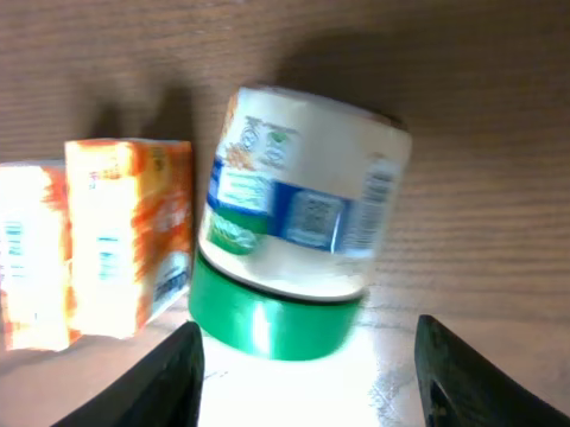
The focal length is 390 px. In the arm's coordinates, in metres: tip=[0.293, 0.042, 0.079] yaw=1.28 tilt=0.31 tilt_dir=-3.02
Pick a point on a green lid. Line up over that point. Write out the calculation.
Green lid: at (279, 327)
Where the gripper would land: (312, 309)
Gap right in the image ~ -0.010 m
Gap up in the image ~ -0.006 m
Image right, in the arm's axes = (cos(yaw), sin(yaw)) = (cos(1.28), sin(1.28)) = (0.287, 0.958)
Image up, in the arm's axes = (-sin(yaw), cos(yaw)) = (-0.958, 0.287)
Move = gap right * image right + gap up * image up = -0.010 * (0.287, 0.958) + (-0.006) * (-0.958, 0.287) = (0.003, -0.011) m
Target = tip + move = (0.293, 0.042) + (0.003, -0.011) = (0.296, 0.031) m
Length of the move = sqrt(0.003**2 + (-0.011)**2) = 0.011 m
Lined up before the move (within 0.02 m)? 0.011 < 0.02, so yes
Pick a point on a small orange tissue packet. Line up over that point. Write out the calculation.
Small orange tissue packet: at (130, 173)
Where the gripper would land: (312, 309)
Gap right in the image ~ -0.067 m
Gap up in the image ~ 0.042 m
Image right, in the arm's axes = (cos(yaw), sin(yaw)) = (cos(1.28), sin(1.28)) = (0.287, 0.958)
Image up, in the arm's axes = (-sin(yaw), cos(yaw)) = (-0.958, 0.287)
Move = gap right * image right + gap up * image up = -0.067 * (0.287, 0.958) + 0.042 * (-0.958, 0.287) = (-0.059, -0.052) m
Target = tip + move = (0.293, 0.042) + (-0.059, -0.052) = (0.234, -0.010) m
Length of the move = sqrt((-0.059)**2 + (-0.052)**2) = 0.079 m
Lined up before the move (within 0.02 m)? 0.079 >= 0.02, so no
